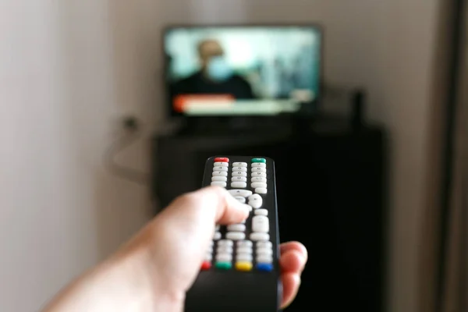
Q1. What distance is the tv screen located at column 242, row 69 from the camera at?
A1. ~12.2 feet

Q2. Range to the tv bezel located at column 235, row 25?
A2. ~12.1 feet

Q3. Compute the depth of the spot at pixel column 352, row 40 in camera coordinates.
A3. ~13.0 feet

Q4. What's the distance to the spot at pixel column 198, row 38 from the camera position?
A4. ~12.1 feet

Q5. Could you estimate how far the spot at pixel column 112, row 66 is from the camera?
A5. ~12.4 feet

